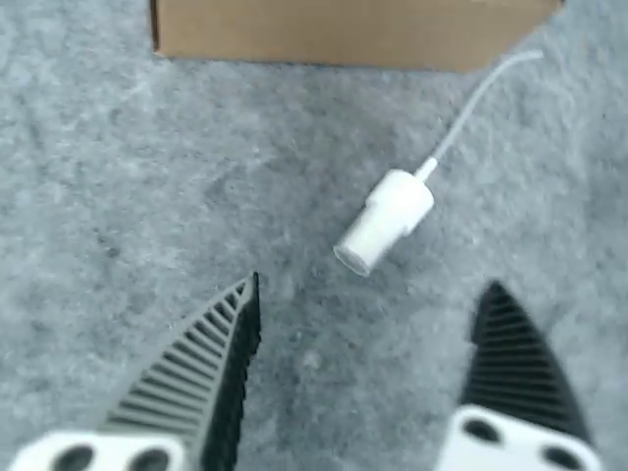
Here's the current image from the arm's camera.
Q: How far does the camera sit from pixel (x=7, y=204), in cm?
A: 15.0 cm
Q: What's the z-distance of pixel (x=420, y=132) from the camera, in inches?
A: 7.2 in
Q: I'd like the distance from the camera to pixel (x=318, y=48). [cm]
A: 17.4 cm
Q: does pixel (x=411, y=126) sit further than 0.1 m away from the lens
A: Yes
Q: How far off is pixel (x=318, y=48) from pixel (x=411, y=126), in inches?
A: 1.9 in
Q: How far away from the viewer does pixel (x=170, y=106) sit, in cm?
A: 16.5 cm
